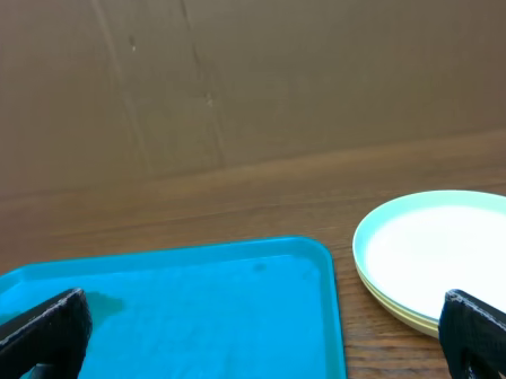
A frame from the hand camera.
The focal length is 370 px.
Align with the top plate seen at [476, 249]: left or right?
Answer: Right.
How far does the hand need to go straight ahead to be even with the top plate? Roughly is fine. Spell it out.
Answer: Twenty-one centimetres.
